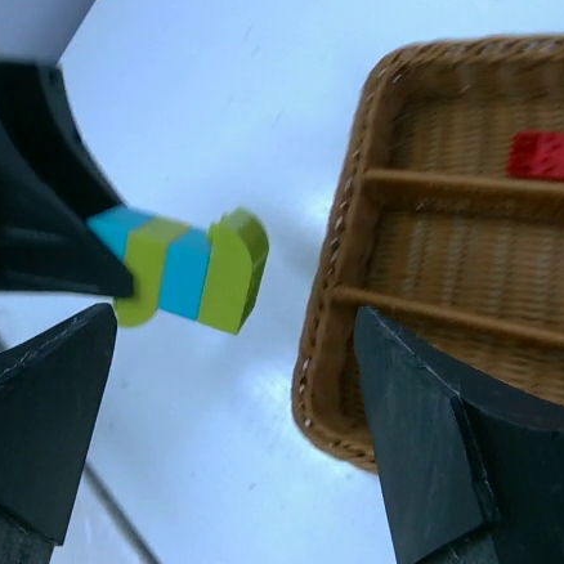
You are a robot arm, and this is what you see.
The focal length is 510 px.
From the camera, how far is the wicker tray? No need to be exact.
About 14 inches.
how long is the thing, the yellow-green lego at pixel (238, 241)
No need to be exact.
About 2 inches.
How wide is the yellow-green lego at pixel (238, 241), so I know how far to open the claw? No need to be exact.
About 1 inch.
